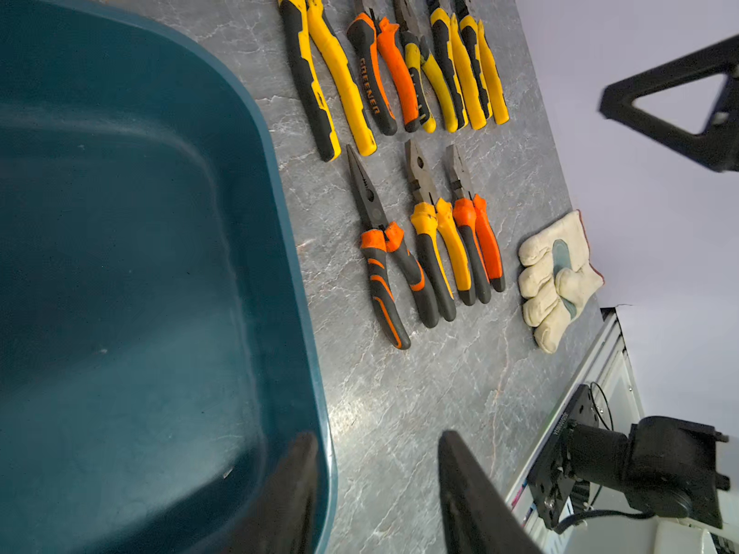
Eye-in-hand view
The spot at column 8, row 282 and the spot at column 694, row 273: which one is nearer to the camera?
The spot at column 8, row 282, by the look of it.

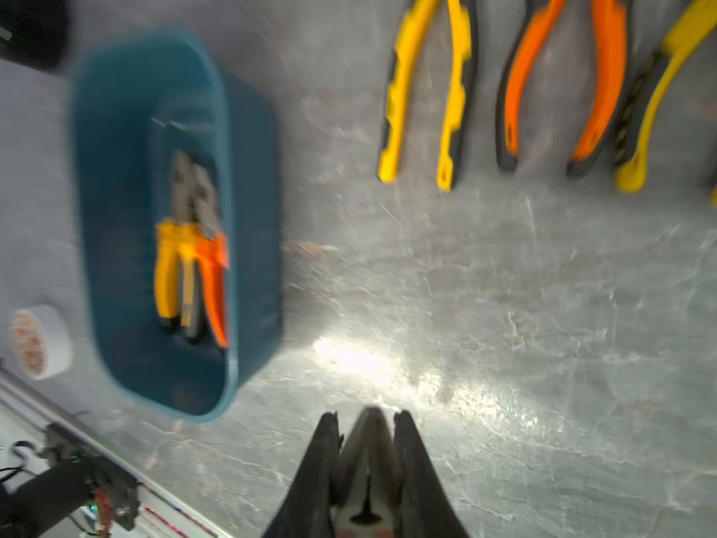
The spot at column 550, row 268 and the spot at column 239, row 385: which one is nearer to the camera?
The spot at column 550, row 268, by the look of it.

